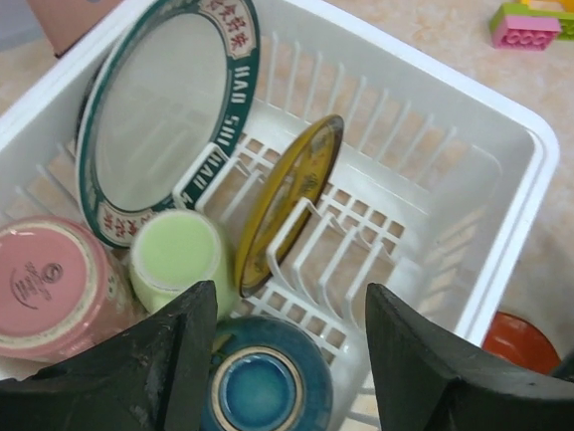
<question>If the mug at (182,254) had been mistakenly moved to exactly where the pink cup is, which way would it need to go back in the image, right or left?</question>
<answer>right</answer>
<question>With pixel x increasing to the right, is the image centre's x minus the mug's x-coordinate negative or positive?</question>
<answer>positive</answer>
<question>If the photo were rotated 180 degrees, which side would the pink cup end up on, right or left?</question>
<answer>right</answer>
